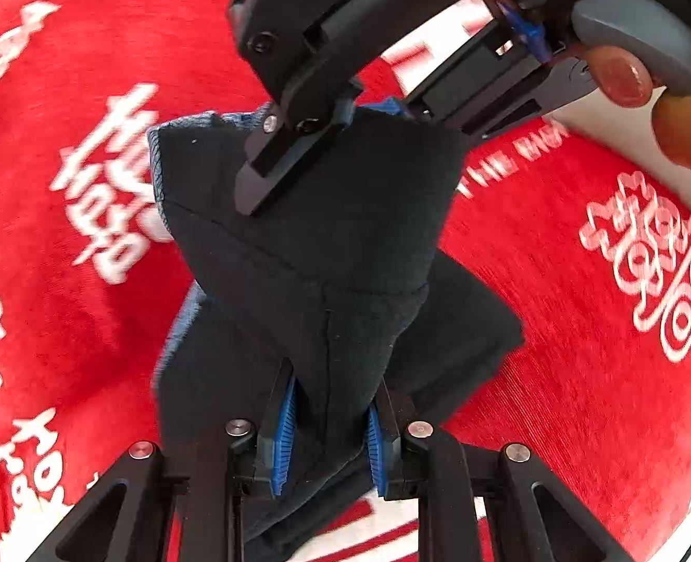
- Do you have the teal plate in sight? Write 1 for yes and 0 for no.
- 0
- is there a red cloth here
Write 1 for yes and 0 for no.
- 1
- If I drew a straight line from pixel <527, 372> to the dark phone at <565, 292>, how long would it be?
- There isn't a dark phone in this view.
